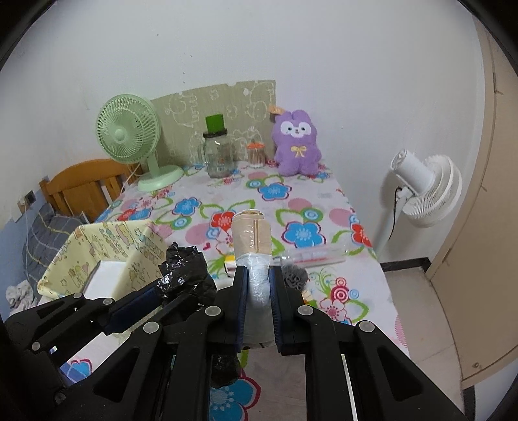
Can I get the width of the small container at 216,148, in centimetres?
About 9 centimetres.
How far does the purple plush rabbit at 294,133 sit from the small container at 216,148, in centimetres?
About 23 centimetres.
